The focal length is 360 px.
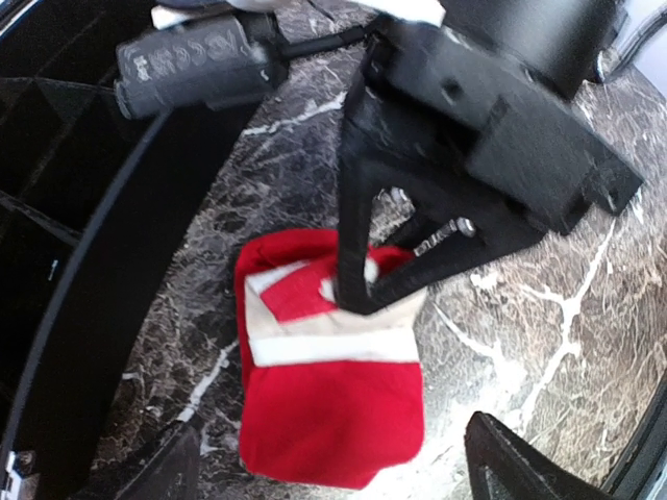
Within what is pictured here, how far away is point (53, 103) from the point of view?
7.36 inches

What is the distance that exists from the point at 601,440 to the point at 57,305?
12.27 inches

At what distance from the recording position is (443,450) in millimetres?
166

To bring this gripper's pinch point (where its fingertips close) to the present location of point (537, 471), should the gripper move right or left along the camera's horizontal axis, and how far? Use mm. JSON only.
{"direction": "right", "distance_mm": 43}

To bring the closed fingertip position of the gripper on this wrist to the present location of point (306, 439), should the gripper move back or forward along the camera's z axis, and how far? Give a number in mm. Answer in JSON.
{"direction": "forward", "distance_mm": 48}

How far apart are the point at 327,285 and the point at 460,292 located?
100 millimetres

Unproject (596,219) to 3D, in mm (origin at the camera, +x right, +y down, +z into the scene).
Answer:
(213, -25, 223)

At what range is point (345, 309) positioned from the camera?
0.457 ft

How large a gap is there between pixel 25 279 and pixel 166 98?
0.167 metres

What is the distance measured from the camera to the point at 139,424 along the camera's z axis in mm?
163

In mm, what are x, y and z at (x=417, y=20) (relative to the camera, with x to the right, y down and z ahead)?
(21, -52, 67)

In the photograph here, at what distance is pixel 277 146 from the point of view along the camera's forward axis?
228 mm

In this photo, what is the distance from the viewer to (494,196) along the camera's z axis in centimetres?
8.7

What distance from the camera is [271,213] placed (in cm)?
21.1

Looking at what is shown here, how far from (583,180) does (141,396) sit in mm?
212

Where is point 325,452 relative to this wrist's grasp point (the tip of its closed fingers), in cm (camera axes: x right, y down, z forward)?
(-0.2, 3.4, 4.7)

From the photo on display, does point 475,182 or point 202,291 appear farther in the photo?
point 202,291

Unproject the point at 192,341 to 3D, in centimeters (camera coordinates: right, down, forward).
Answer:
(-7.2, 4.9, 18.2)

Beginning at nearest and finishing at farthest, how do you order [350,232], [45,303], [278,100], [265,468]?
1. [350,232]
2. [265,468]
3. [45,303]
4. [278,100]

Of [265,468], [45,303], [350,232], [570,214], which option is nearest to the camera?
[570,214]

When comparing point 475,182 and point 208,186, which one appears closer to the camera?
point 475,182

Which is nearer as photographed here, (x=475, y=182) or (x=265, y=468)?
(x=475, y=182)

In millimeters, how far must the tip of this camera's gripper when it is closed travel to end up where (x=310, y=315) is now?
55

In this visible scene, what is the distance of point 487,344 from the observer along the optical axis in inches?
7.40

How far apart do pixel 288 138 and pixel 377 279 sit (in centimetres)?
13.6

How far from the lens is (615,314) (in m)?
0.196

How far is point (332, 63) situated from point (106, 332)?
248 mm
